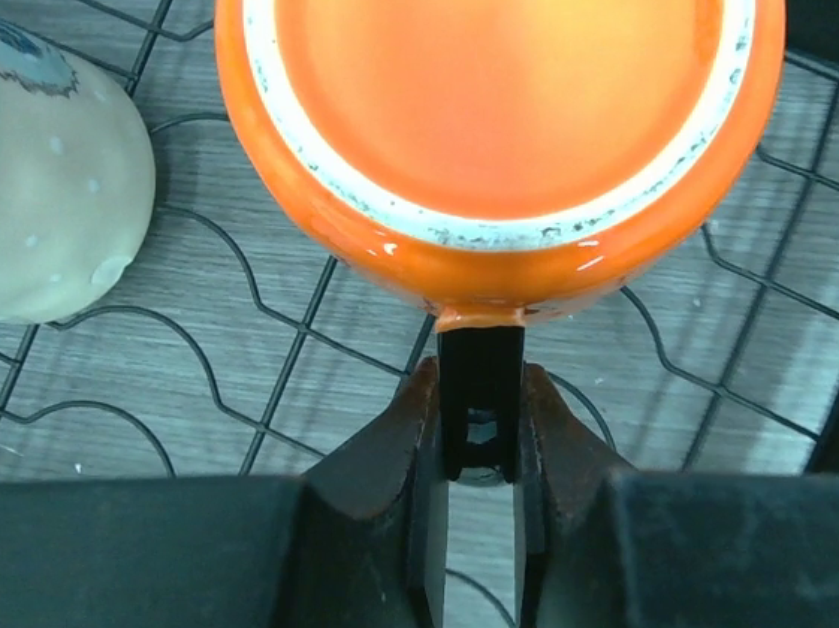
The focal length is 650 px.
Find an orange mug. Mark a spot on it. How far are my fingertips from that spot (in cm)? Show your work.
Where the fingertips would meet: at (478, 379), depth: about 14.9 cm
Orange mug: at (500, 94), depth: about 9.5 cm
Ahead = object depth - fingertip depth = 9.5 - 14.9 = -5.4 cm
Right of the fingertips: about 0.4 cm
Down from the fingertips: about -4.8 cm
Distance = sqrt(ahead^2 + right^2 + down^2) = sqrt((-5.4)^2 + 0.4^2 + (-4.8)^2) = 7.2 cm
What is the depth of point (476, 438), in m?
0.10
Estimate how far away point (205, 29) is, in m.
0.21
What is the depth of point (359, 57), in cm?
9.6
